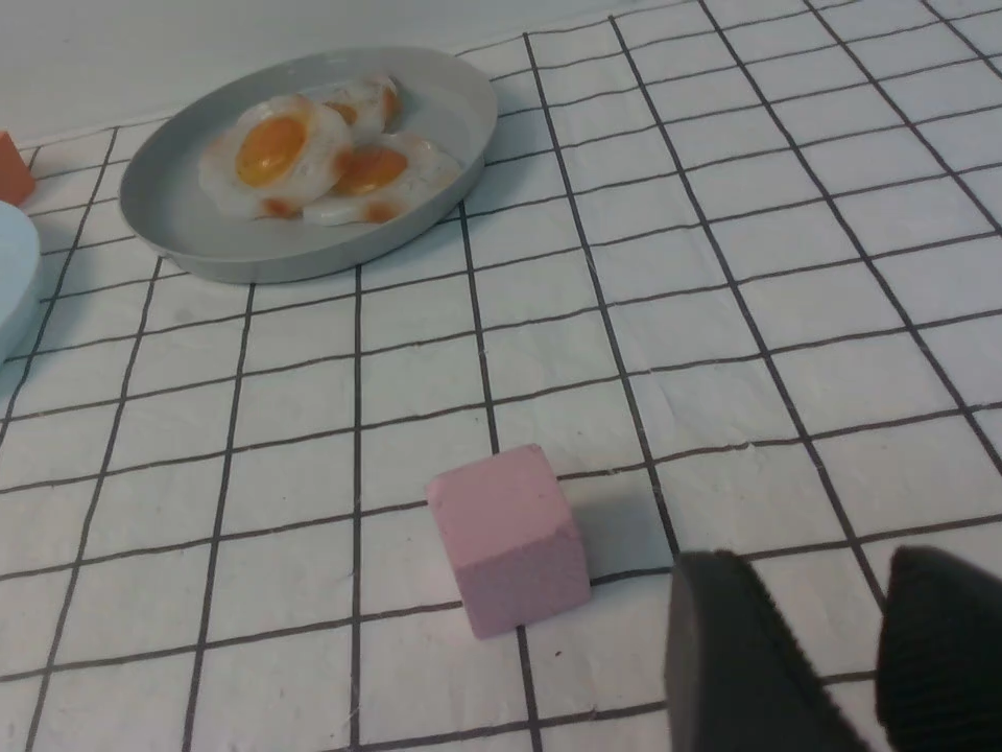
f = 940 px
(1) From end to end, how long is the pink cube?
Solution: 4.7 centimeters.
(2) How much distance separates the camera from the pink cube?
Solution: 25.5 centimeters.
(3) Estimate the pink cube's real width, not how big it looks in the image.
Solution: 3.4 centimeters.
